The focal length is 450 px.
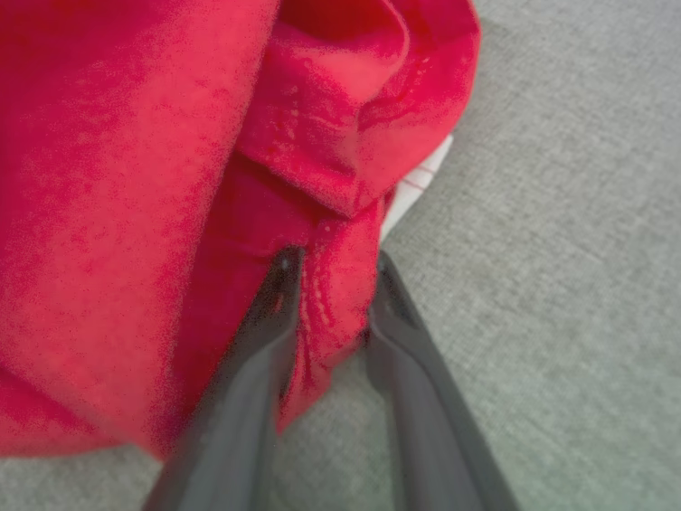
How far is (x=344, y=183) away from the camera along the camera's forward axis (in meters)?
0.094

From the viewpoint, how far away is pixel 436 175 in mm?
106

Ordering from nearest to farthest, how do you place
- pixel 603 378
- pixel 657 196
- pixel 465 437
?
pixel 465 437, pixel 603 378, pixel 657 196

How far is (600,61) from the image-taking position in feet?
0.424

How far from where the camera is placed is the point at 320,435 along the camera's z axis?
0.263 feet

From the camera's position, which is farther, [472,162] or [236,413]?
[472,162]

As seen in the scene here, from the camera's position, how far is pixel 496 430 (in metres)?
0.080

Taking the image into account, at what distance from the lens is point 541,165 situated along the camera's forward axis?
10.8 cm

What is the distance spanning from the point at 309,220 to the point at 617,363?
6.8cm

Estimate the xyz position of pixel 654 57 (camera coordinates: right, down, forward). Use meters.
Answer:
(0.096, -0.061, 0.131)

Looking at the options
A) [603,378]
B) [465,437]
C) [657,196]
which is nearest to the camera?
[465,437]

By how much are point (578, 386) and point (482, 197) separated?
0.146 ft

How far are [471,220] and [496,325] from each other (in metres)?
0.025

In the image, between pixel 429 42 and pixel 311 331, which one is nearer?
pixel 311 331

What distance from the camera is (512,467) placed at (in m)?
0.077

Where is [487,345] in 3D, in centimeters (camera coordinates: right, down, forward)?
(2.8, 1.7, 8.7)

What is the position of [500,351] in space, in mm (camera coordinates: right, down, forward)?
(31, 18, 86)

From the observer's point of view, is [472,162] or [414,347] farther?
[472,162]

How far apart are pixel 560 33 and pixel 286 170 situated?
0.348 ft

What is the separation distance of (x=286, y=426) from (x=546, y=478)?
0.046m

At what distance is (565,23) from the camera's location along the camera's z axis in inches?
5.49

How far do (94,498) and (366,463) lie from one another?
48mm

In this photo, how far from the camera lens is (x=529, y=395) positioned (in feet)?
0.270
